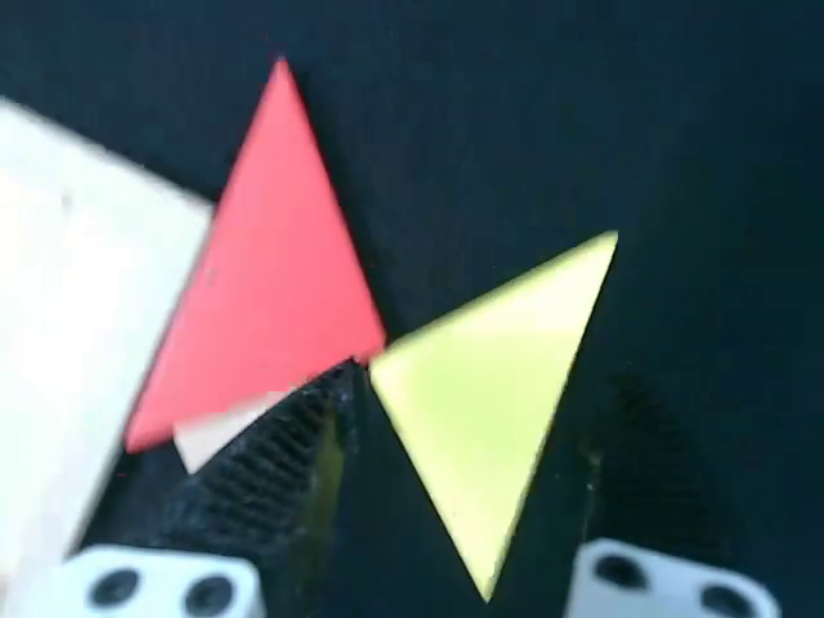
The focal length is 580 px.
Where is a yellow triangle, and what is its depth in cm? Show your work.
Pixel: (496, 385)
Edges: (380, 355), (552, 417)
Size in pixels = √((552 − 380)² + (417 − 355)²) = 183 px
Physical size ≈ 4.7 cm
Distance from the camera = focal length × physical size ÷ size in pixels = 580 × 4.7 ÷ 183 = 14.9 cm
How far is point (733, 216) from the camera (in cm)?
15.1
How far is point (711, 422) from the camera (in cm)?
16.1
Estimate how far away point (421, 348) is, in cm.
14.8
